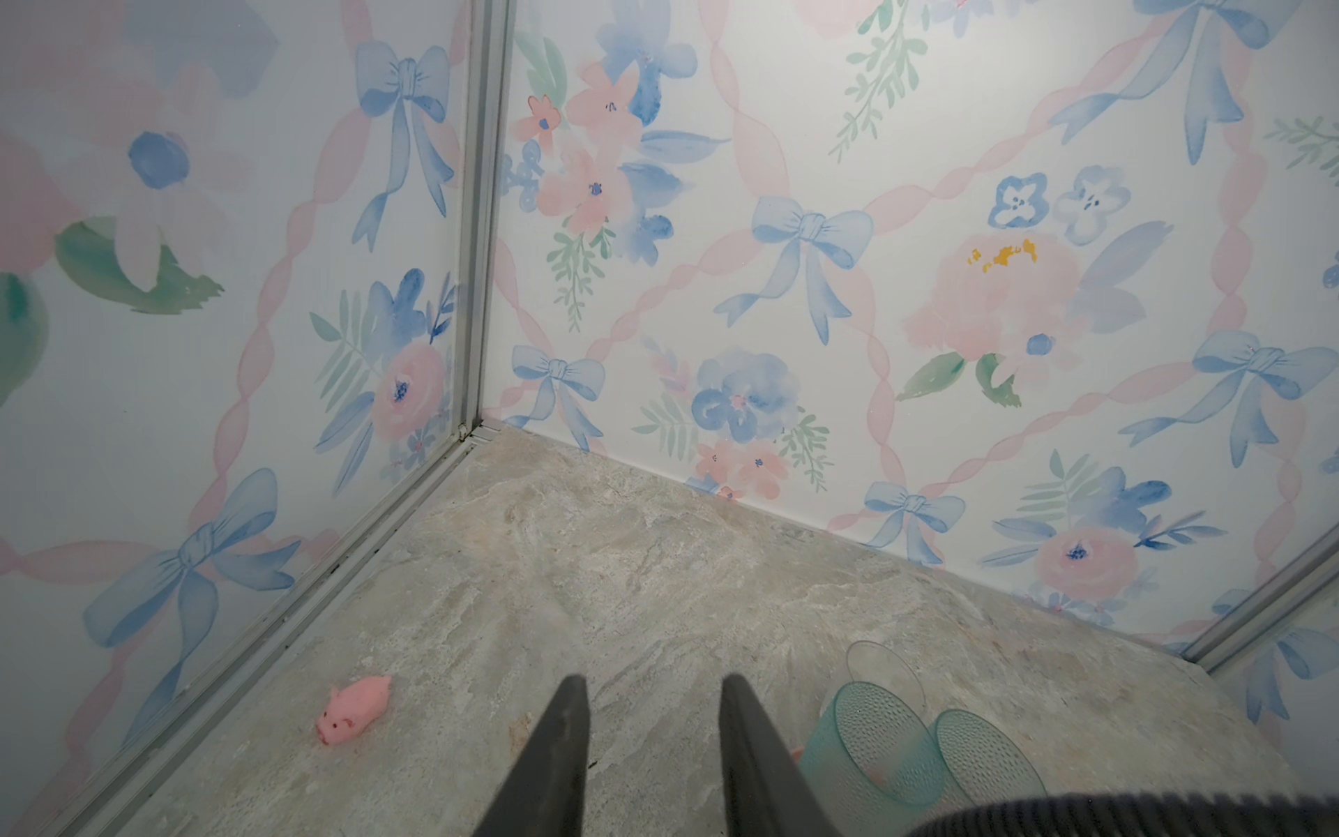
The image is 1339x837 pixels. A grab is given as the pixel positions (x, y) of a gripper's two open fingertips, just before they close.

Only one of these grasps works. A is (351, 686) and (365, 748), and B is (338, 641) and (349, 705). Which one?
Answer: A

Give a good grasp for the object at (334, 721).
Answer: [[351, 672], [368, 764]]

